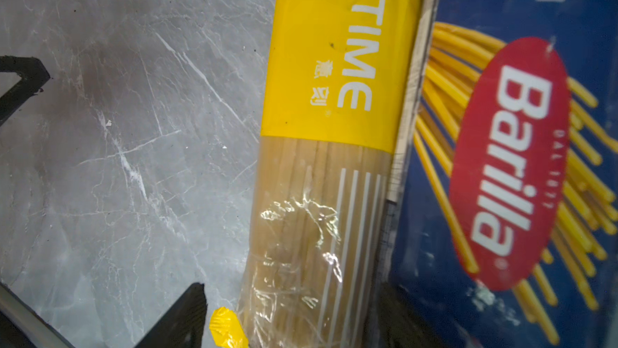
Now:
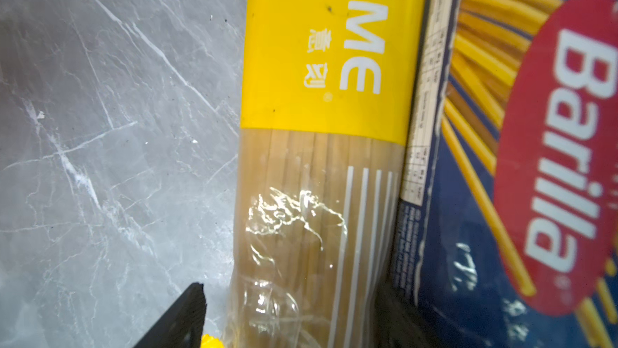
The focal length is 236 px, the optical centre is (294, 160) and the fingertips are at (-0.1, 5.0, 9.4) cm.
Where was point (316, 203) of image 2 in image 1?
[316, 197]
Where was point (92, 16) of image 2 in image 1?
[153, 47]
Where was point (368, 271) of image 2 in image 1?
[355, 257]
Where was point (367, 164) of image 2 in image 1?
[358, 167]
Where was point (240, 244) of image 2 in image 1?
[255, 229]
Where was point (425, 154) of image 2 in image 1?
[401, 160]
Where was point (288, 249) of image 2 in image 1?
[291, 234]
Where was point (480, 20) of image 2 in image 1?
[445, 54]
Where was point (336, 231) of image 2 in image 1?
[330, 221]
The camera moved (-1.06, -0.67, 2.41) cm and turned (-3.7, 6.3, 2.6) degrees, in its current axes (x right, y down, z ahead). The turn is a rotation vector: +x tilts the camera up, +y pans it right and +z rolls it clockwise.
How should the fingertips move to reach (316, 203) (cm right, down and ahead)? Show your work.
Match in image 1: (316, 197)
Lens distortion: small
Corrected for the turn = (316, 197) rotated by (3.7, -6.3, -2.6) degrees = (291, 181)
Disparity in x = 291 - 316 = -25 px
Pixels from centre = 291 - 294 = -3 px
Depth = (focal length * move right - pixels from centre * move ahead) / disparity = (236 * (-1.06) - (-3) * 2.41) / (-25) = (-250.16 - (-7.23)) / (-25) = -242.93 / (-25) = 9.7 cm
Right of the camera = (x - centre x) * depth / focal length = (316 - 294) * 9.7 / 236 = 0.9 cm
Down from the camera = (y - centre y) * depth / focal length = (203 - 160) * 9.7 / 236 = 1.8 cm
Offset = (right, down, depth) - fingertips = (0.9, 1.8, 9.7) - (-0.1, 5.0, 9.4) = (1.0, -3.2, 0.3) cm
Is that point where the fingertips would close? no
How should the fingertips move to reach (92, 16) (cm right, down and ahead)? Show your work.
Match in image 1: (153, 47)
Lens distortion: small, but non-square pixels can throw off triangulation
Depth ~ 16.5 cm
Right of the camera ~ -14.2 cm
Down from the camera ~ -9.4 cm
Offset = (right, down, depth) - fingertips = (-14.2, -9.4, 16.5) - (-0.1, 5.0, 9.4) = (-14.1, -14.4, 7.1) cm
Is that point where the fingertips would close? no
